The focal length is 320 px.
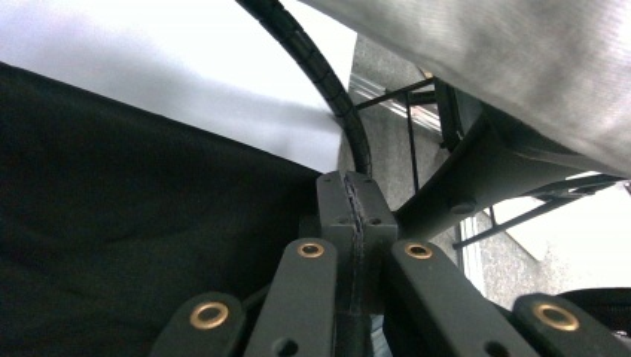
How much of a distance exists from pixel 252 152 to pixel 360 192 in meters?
0.044

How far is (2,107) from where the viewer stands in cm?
9.9

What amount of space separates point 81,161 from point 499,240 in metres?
1.410

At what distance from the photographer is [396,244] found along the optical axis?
7.5 cm

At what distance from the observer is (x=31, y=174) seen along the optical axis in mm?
94

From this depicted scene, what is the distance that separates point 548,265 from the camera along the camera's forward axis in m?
1.325

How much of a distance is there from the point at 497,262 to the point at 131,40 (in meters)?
1.345

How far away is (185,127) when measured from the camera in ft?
0.412

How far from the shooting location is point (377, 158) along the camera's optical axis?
3.656 feet

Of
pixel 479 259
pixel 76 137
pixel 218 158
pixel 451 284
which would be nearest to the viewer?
pixel 451 284

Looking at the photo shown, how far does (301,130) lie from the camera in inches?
5.98

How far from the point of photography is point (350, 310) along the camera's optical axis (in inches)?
3.47

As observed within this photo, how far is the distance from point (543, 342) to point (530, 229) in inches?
62.52

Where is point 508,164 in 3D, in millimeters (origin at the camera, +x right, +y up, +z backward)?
(147, 11, -246)

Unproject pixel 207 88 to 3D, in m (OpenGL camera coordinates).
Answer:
(-0.046, 0.039, -0.138)

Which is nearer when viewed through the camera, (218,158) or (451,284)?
(451,284)

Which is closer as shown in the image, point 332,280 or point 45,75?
point 332,280

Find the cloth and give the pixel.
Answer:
[112, 223]
